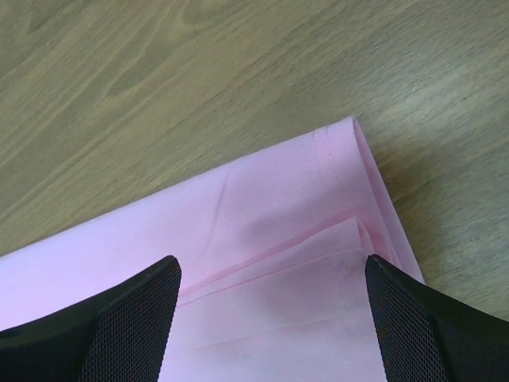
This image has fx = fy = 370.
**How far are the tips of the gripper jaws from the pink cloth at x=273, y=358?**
7.1cm away.

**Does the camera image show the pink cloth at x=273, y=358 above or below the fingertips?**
In the camera image, the pink cloth at x=273, y=358 is below the fingertips.

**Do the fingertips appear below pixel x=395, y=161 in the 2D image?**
Yes.

